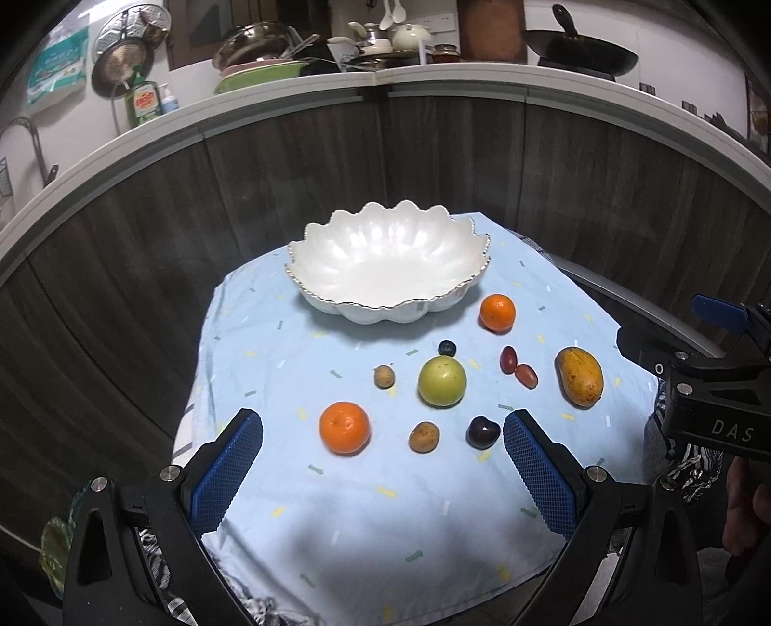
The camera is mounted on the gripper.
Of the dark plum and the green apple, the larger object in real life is the green apple.
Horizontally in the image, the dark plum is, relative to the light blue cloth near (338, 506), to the right.
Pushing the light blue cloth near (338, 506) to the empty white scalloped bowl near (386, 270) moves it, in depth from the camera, farther
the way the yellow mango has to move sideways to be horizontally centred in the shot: left.
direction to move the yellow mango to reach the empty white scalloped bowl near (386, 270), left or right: left
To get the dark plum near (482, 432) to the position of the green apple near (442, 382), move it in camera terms 33 mm left, 42 mm up and 24 mm forward.
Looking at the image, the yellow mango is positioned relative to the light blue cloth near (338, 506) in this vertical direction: up.
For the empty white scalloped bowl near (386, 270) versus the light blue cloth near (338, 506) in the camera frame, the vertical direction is up.
